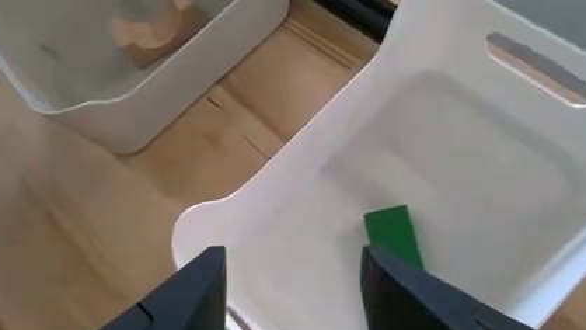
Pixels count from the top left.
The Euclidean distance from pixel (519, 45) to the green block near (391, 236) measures 4.7 in.
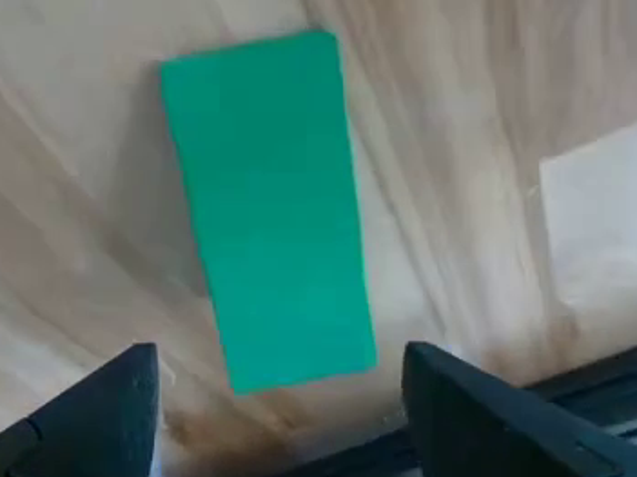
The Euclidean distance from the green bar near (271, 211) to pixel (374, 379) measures 3.6 in.
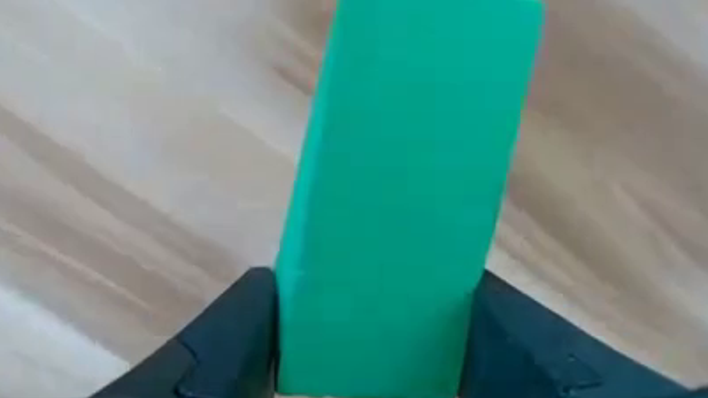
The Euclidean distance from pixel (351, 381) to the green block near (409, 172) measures 1.3 in.
